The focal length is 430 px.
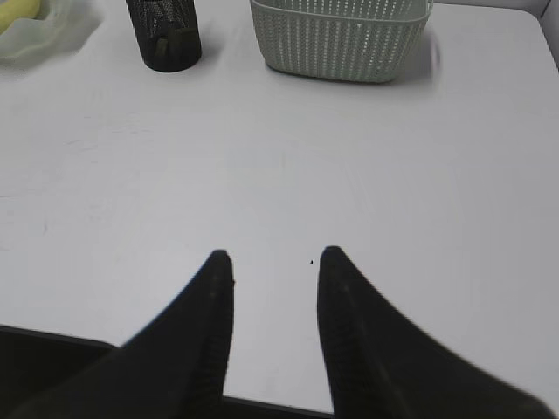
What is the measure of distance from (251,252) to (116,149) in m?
0.19

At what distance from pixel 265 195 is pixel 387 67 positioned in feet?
0.70

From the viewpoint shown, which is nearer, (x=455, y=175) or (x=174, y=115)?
(x=455, y=175)

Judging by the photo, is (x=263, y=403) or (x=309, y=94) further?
(x=309, y=94)

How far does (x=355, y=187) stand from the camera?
41.9cm

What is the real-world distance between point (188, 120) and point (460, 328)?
337 millimetres

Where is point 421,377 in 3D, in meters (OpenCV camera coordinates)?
(0.021, 0.027, 0.064)

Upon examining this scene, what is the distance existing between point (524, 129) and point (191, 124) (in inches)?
14.18

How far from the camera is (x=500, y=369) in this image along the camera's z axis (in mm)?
315

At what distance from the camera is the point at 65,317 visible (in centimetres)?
34.1

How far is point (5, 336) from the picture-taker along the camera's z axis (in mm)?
340

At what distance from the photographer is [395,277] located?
0.36 metres

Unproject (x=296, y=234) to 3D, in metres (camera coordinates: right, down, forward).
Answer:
(0.014, 0.037, 0.386)

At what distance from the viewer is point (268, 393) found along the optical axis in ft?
1.01

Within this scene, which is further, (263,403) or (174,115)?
(174,115)

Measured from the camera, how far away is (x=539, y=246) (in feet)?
1.24

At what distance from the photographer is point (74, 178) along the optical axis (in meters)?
0.43
